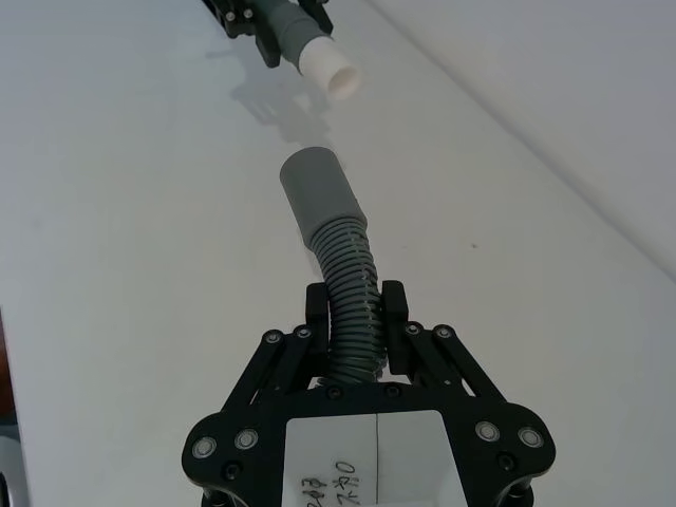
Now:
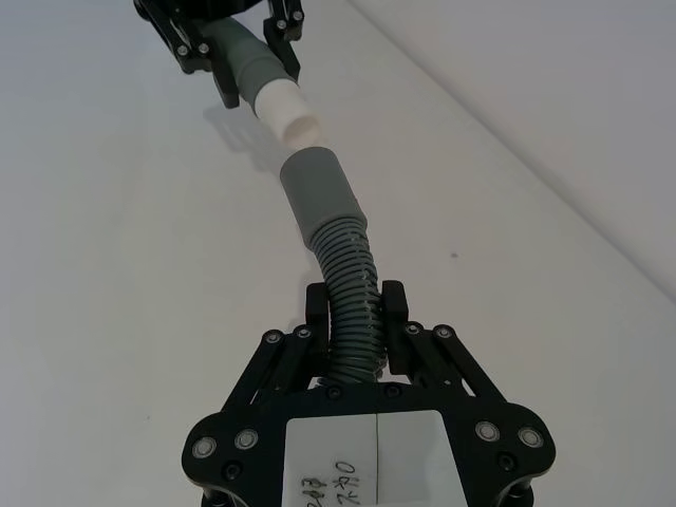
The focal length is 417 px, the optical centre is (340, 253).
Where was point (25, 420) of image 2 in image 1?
[64, 385]
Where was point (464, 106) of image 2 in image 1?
[486, 105]
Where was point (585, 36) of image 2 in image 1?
[611, 33]
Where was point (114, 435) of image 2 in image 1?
[147, 403]
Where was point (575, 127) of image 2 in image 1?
[598, 124]
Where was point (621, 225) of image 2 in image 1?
[645, 222]
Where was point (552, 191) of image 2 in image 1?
[575, 188]
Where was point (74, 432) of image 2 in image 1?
[110, 398]
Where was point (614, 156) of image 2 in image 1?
[638, 153]
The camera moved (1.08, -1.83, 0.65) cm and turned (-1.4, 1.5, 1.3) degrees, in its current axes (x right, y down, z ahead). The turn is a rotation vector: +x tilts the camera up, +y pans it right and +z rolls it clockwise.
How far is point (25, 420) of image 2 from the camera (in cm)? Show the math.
In image 1: (64, 385)
Lens distortion: small
Without the rotation = (64, 385) rotated by (1.4, -1.5, -1.3) degrees = (53, 383)
Disparity in y = 383 - 420 = -37 px
Pixels from centre = 383 - 253 = 130 px
Depth = (focal length · move down - pixels from centre · move ahead) / disparity = (417 · (-1.83) - 130 · 0.65) / (-37) = (-763.11 - 84.5) / (-37) = -847.61 / (-37) = 22.9 cm
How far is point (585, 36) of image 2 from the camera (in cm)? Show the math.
In image 1: (611, 33)
Lens distortion: small
Without the rotation = (611, 33) rotated by (1.4, -1.5, -1.3) degrees = (594, 18)
Disparity in y = 18 - 36 = -18 px
Pixels from centre = 18 - 253 = -235 px
Depth = (focal length · move down - pixels from centre · move ahead) / disparity = (417 · (-1.83) - (-235) · 0.65) / (-18) = (-763.11 - (-152.75)) / (-18) = -610.36 / (-18) = 33.9 cm
